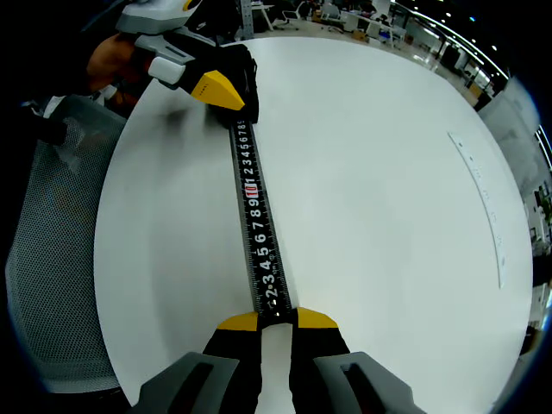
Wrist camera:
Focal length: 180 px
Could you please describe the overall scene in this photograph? A wide-angle view shows a white table across which a dark strip with printed numbers is stretched between two grippers. A pale, narrow strip with markings lies on the right side of the table. An indoor space with chairs and ceiling lights is visible in the background.
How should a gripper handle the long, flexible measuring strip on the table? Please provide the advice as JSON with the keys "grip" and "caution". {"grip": "Hold the strip flat between the fingers with light, even pressure.", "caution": "Avoid creasing or twisting it, and release it slowly in case it springs back."}
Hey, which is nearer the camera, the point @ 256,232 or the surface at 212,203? the point @ 256,232
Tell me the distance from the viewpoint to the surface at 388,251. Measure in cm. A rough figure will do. 14 cm
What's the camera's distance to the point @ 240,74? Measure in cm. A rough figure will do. 14 cm
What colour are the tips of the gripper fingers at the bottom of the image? The tips of the gripper fingers are yellow.
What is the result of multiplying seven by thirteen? Seven multiplied by thirteen is ninety-one.
